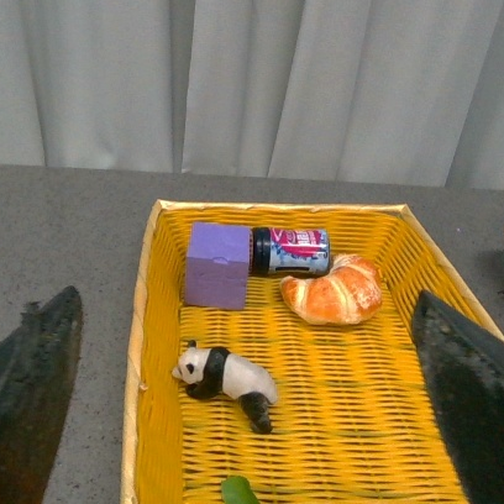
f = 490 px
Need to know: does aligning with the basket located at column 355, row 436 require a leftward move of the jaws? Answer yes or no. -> No
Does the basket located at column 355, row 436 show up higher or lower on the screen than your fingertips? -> Lower
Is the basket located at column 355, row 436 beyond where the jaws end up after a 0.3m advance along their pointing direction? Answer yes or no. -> No
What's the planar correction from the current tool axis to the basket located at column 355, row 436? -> Right 0.109m, down 0.262m
